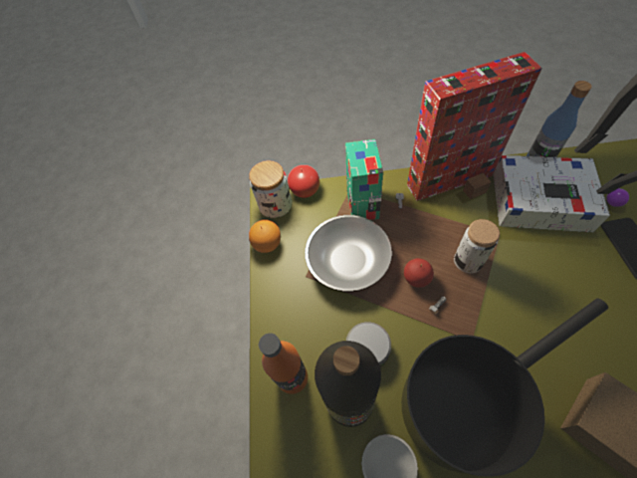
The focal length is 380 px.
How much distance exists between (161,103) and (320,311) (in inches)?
79.34

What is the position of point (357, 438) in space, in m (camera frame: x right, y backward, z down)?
(0.069, -0.670, 0.349)

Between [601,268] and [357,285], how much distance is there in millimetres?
506

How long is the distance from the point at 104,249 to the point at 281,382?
1502mm

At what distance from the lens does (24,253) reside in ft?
5.935

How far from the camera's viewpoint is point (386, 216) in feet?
2.952

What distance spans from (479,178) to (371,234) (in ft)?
0.940

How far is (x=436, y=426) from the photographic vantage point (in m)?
0.666

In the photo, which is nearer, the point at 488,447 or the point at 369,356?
the point at 369,356

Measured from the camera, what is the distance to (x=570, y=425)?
0.621 m

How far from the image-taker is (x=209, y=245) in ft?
5.726

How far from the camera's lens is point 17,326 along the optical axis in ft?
5.309

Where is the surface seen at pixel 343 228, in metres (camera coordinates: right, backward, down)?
(0.058, -0.869, -0.024)

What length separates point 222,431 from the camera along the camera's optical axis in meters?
1.343

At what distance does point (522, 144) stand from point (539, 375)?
1520 mm

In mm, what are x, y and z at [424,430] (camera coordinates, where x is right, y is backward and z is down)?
(184, -664, 332)

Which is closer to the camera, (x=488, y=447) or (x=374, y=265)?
(x=488, y=447)

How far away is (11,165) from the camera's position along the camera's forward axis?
212.3cm

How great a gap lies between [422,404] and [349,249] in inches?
13.52

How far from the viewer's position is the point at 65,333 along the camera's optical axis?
1584 millimetres

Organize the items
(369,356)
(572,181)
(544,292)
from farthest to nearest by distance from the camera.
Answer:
(572,181) > (544,292) > (369,356)

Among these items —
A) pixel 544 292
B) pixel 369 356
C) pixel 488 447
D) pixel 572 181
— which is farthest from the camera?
pixel 572 181

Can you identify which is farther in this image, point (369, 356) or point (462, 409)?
point (462, 409)
